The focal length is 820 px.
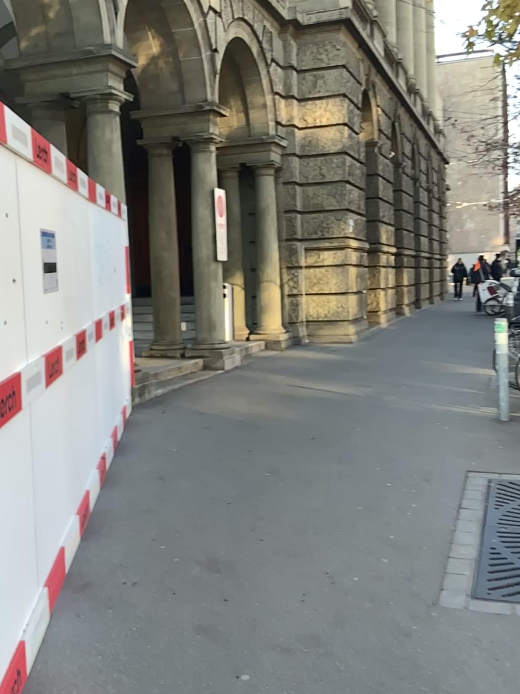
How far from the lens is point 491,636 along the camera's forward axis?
3.38 metres

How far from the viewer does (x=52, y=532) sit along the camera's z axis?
3.98 m

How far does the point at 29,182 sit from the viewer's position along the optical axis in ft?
11.3

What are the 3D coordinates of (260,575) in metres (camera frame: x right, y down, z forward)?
(0.00, 1.10, 4.00)

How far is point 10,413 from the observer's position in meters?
2.93

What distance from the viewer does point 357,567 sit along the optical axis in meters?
4.10

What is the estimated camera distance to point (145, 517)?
15.9 ft

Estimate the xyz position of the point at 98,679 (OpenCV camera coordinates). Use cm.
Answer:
(-59, 122, 303)

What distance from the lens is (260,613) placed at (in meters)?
3.59

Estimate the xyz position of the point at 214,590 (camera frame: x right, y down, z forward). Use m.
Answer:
(-0.21, 1.13, 3.83)

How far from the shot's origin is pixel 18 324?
123 inches

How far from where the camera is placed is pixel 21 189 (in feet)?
10.7
